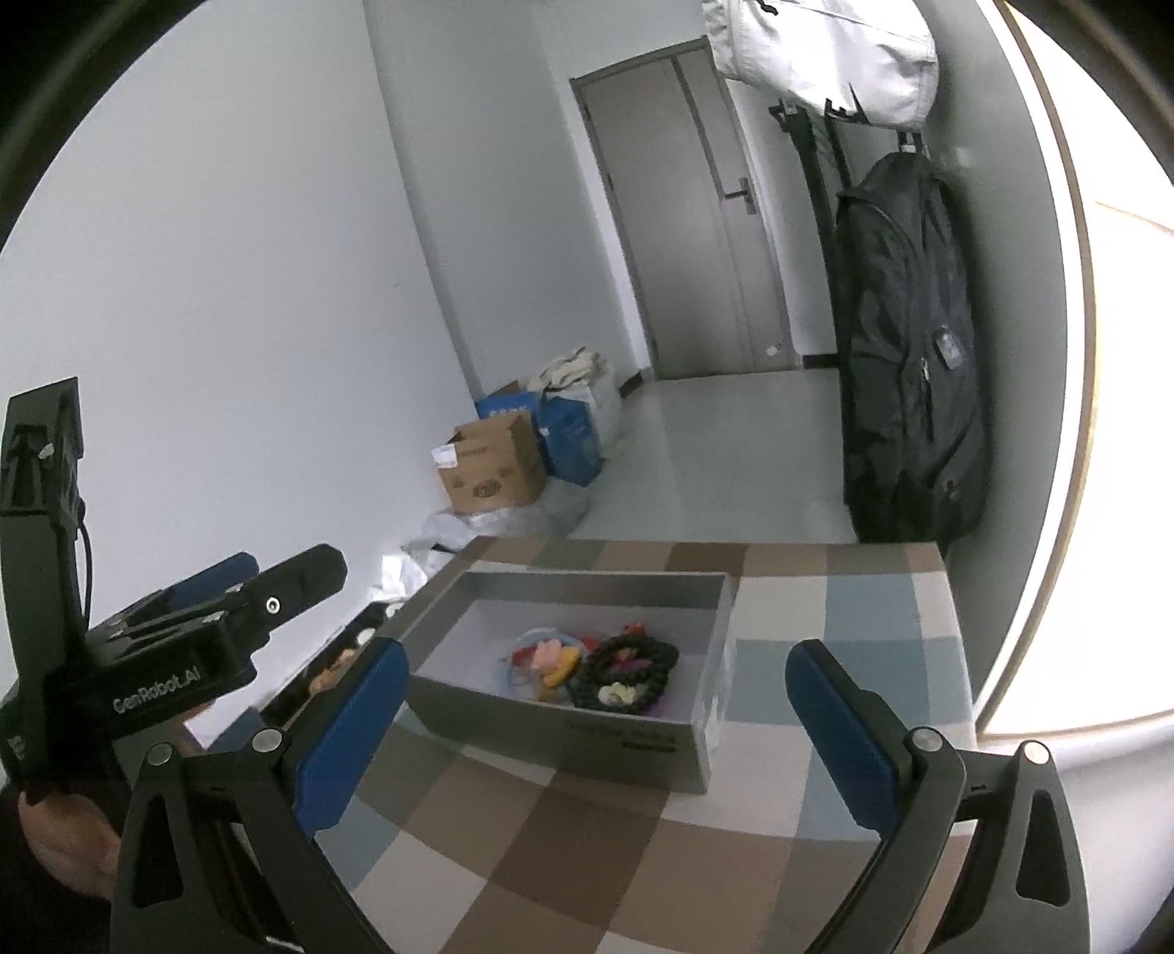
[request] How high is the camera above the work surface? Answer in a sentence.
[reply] The camera is at 8.2 inches.
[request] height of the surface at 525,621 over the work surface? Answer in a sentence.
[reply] Its height is 0.9 inches.
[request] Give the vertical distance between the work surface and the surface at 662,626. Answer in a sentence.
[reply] It's 1.0 inches up.
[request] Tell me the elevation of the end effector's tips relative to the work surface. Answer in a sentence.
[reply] The tips are 4.7 inches up.
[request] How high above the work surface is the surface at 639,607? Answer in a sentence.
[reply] Its height is 1.5 inches.
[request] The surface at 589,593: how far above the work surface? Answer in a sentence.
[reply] Its height is 1.8 inches.
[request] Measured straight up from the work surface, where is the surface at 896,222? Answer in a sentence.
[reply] It's 9.4 inches up.
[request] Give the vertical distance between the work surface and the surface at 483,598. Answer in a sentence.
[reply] Its height is 1.6 inches.
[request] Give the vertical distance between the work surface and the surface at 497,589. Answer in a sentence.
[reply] Its height is 1.9 inches.
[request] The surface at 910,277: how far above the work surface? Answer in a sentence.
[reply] Its height is 7.3 inches.
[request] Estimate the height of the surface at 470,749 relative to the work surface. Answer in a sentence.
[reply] It's 0.0 inches up.
